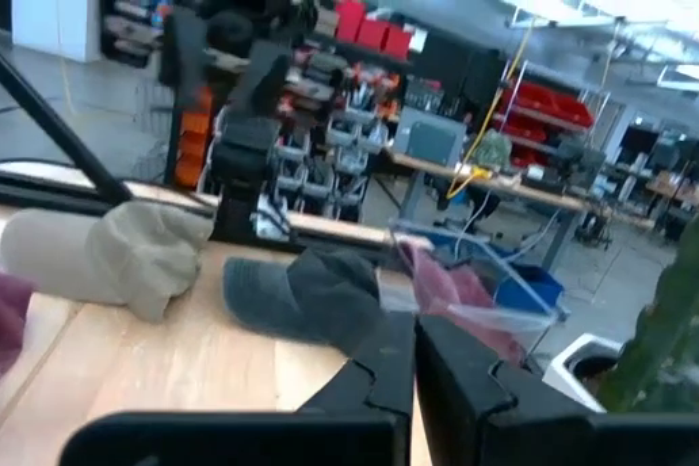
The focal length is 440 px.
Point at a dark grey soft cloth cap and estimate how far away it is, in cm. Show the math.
Pixel: (316, 290)
Edges: (224, 271), (382, 311)
Size in the image = sqrt((382 - 224)**2 + (311 - 271)**2) = 163 px
Actual size ~ 18.1 cm
Depth = focal length * actual size / size in the image = 440 * 18.1 / 163 = 48.9 cm
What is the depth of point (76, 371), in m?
0.346
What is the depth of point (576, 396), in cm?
27.6
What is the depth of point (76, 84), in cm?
372.9
